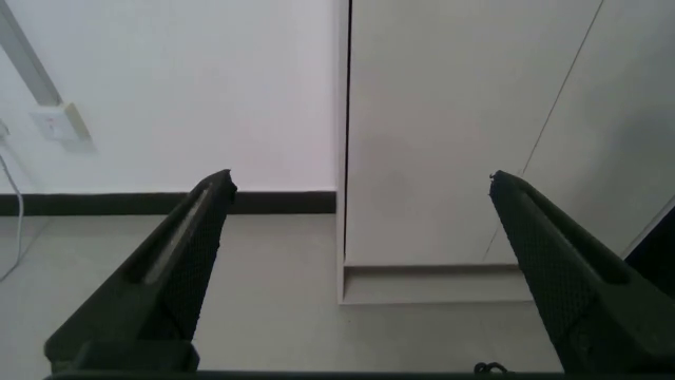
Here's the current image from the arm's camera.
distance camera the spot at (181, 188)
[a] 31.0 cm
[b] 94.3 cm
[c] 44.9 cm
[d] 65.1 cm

[d] 65.1 cm

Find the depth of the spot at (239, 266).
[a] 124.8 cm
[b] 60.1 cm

[b] 60.1 cm

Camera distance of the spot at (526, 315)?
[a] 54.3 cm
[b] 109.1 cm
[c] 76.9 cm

[a] 54.3 cm

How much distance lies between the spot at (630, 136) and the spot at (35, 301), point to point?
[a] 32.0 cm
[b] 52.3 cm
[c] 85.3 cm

[c] 85.3 cm

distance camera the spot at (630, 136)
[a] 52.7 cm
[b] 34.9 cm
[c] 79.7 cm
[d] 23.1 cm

[b] 34.9 cm

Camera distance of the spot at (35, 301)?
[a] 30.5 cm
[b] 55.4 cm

[b] 55.4 cm

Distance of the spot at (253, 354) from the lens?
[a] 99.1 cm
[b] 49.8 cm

[b] 49.8 cm

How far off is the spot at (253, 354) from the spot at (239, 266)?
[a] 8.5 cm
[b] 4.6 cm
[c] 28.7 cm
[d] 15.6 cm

[d] 15.6 cm

